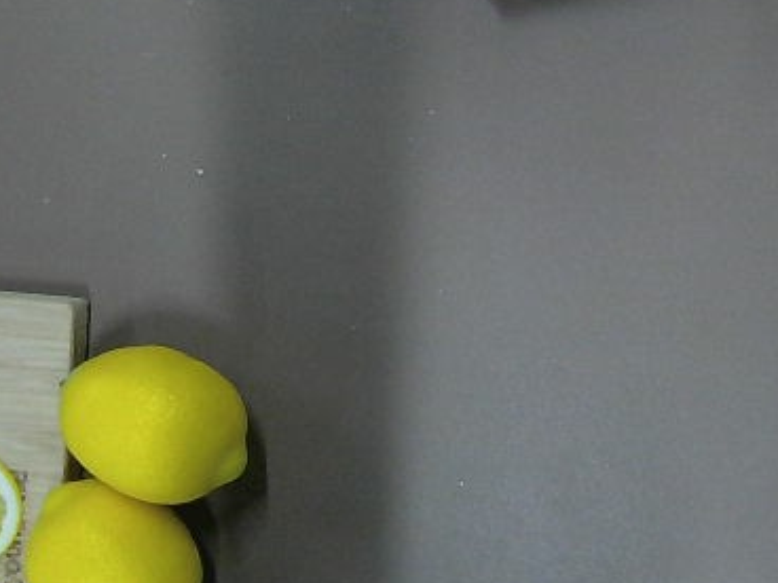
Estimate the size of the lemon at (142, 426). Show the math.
Real size ≈ 8.1 cm
Edge pixels: (62, 426), (248, 426)
Apparent size = 248 - 62 = 186 px
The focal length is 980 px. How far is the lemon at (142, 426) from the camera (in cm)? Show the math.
Distance = focal length * real size / apparent size = 980 * 8.1 / 186 = 42.7 cm
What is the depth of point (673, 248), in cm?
46.7
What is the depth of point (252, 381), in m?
0.487
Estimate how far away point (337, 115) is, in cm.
48.0
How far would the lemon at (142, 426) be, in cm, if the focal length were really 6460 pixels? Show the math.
Distance = focal length * real size / apparent size = 6460 * 8.1 / 186 = 281.3 cm
